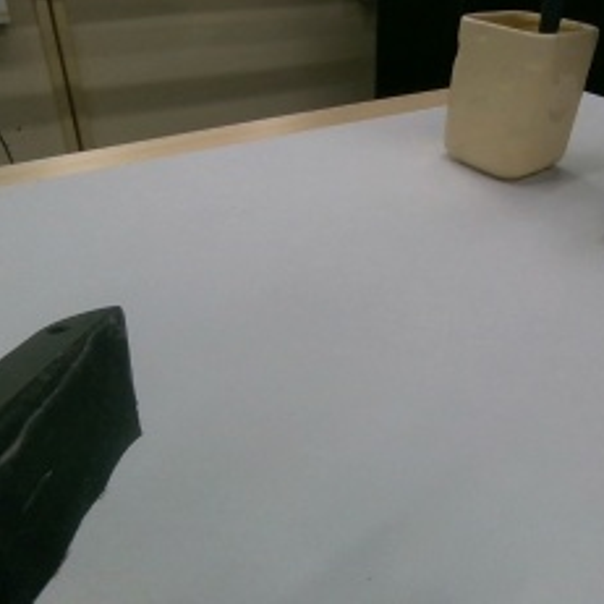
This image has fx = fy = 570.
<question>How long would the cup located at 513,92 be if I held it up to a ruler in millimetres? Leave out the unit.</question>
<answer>134</answer>
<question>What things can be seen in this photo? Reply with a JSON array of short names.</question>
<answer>["cream cup", "dark object sticking out of the cup", "white tabletop", "light wooden table edge", "black gripper finger"]</answer>
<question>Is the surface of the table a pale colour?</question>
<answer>Yes, it's pale.</answer>
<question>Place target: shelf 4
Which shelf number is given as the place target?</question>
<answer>The place target is shelf 4.</answer>
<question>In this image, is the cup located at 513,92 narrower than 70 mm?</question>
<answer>nope</answer>
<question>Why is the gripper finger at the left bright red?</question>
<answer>It isn't red; it's black.</answer>
